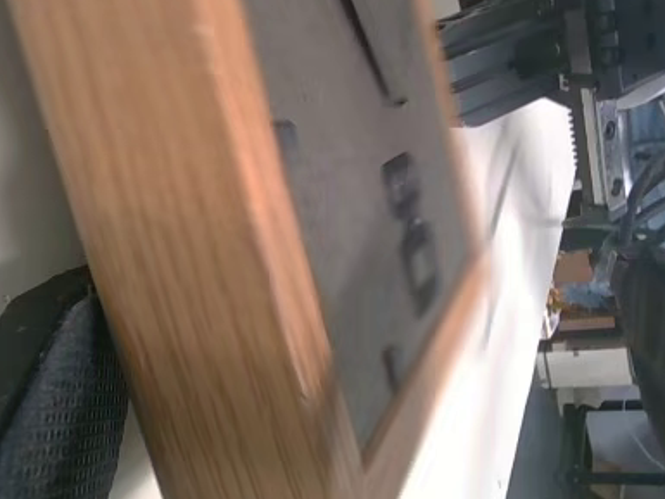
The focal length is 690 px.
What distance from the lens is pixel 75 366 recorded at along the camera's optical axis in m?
0.071

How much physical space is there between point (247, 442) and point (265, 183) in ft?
0.101

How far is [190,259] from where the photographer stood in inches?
2.95

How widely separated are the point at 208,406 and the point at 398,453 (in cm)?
3.7

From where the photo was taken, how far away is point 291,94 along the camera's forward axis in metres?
0.085

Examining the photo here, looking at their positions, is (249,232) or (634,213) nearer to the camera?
(249,232)

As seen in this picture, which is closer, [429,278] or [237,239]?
[237,239]

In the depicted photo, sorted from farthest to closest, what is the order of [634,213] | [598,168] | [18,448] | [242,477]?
[634,213], [598,168], [242,477], [18,448]

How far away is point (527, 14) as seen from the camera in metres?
0.197

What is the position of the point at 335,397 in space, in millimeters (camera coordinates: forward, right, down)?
(84, 0, 18)

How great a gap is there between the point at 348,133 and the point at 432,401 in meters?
0.054

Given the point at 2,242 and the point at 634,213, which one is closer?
the point at 2,242

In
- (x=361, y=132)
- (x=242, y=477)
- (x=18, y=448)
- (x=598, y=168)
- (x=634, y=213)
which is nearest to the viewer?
(x=18, y=448)

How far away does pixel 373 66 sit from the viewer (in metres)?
0.120

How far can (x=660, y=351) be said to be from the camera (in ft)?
0.286

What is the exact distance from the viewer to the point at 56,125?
0.075 m

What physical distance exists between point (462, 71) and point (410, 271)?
0.333 feet

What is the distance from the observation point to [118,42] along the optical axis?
0.071m

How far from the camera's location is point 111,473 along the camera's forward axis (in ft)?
0.272

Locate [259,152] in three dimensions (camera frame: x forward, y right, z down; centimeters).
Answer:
(7.4, -0.8, -1.1)

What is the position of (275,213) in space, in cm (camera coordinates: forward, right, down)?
(7.5, -0.6, -0.4)

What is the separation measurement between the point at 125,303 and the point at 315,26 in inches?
1.92
